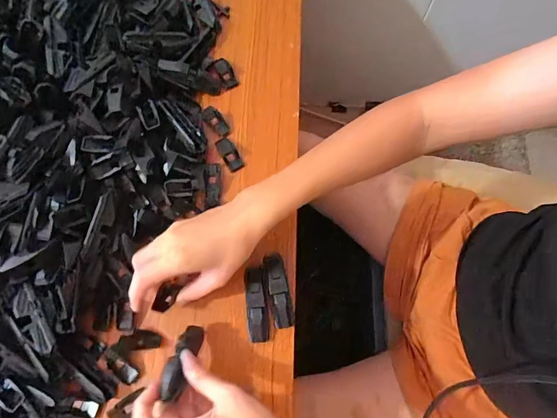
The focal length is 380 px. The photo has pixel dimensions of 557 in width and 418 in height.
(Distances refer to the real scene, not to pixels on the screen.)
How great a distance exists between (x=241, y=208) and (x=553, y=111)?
0.843ft

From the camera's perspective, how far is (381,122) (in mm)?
355

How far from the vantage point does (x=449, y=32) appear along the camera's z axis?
872 mm

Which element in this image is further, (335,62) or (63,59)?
(335,62)

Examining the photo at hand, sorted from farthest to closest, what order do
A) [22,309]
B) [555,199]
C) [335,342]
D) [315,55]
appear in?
[315,55] > [555,199] > [335,342] > [22,309]

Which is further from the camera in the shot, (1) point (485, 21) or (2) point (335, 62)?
(2) point (335, 62)

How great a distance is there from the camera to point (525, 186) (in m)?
0.840

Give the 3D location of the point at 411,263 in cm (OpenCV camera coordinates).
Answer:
(21.2, 8.7, 61.0)

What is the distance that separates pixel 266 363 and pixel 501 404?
0.314m

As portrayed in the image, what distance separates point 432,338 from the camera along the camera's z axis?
50.4cm

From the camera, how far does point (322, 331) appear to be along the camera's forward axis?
75.3 cm

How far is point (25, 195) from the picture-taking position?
0.364 metres

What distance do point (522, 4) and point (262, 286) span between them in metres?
0.884

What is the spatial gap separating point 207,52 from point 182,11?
5.7cm

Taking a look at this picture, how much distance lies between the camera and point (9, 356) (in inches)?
13.08

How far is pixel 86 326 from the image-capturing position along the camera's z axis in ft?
1.234

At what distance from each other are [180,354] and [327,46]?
923mm

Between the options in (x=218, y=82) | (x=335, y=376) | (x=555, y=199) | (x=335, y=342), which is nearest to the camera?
(x=218, y=82)

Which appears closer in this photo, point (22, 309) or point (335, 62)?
point (22, 309)

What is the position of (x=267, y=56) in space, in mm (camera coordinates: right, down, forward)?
(-14, -197, 499)

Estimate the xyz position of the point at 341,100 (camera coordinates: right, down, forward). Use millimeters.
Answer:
(187, -322, 1148)

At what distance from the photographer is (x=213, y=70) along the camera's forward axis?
463 mm

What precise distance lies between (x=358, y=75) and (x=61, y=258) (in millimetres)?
962
